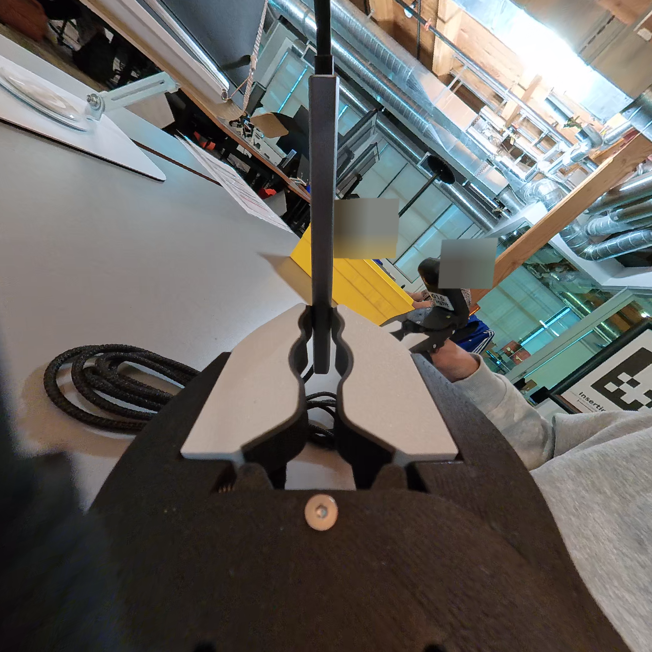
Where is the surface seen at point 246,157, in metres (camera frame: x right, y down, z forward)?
(-0.716, -1.525, 2.469)

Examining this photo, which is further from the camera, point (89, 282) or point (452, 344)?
point (452, 344)

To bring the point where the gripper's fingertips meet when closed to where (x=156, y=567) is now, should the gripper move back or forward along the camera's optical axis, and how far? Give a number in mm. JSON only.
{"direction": "back", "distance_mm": 101}

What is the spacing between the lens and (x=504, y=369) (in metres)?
4.98

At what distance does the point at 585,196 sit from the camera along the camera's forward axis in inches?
93.25

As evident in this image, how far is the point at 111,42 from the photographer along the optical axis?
3.07 meters

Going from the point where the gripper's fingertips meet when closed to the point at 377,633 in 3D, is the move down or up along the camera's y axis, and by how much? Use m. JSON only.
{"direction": "down", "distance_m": 0.052}

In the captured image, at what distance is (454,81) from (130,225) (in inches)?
208.88

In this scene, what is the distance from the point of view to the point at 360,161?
4.805 feet

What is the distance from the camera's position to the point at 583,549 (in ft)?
0.73

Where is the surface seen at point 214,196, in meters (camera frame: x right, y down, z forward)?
(-0.210, -0.244, 0.514)

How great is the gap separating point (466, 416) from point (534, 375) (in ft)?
16.18

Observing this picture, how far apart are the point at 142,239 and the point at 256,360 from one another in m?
0.24

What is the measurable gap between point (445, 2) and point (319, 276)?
15.636 feet

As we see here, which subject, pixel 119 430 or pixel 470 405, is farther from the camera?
pixel 119 430

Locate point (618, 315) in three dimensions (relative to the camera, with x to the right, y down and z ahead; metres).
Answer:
(3.639, -0.133, 3.402)

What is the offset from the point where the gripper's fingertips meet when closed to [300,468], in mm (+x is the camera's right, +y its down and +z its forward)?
(-16, 106, 42)

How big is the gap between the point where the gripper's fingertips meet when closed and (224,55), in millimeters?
395

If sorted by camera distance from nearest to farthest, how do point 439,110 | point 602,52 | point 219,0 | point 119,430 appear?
point 119,430 < point 219,0 < point 602,52 < point 439,110

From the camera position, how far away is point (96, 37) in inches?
119.89

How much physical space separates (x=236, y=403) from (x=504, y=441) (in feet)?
0.23

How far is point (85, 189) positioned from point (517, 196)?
211.77 inches

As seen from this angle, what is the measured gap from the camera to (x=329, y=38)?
8.9 cm

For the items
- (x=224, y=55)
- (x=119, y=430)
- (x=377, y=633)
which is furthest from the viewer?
(x=224, y=55)

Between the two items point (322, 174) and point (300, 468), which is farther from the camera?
point (300, 468)

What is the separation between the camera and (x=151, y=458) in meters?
0.06

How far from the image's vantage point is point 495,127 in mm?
3766
